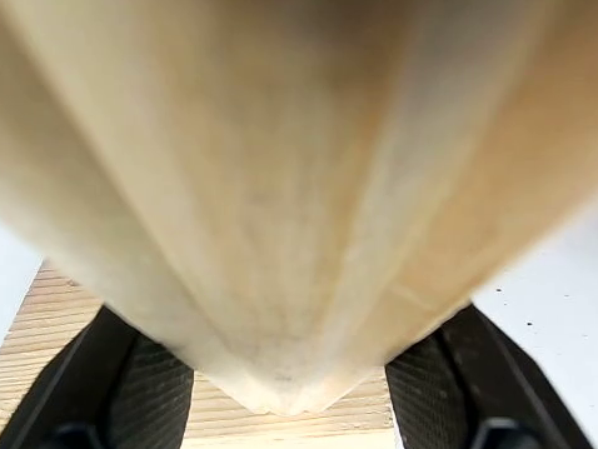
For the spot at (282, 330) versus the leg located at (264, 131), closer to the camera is the leg located at (264, 131).
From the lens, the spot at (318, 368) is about 7 centimetres away.
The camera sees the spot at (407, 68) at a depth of 4 centimetres.
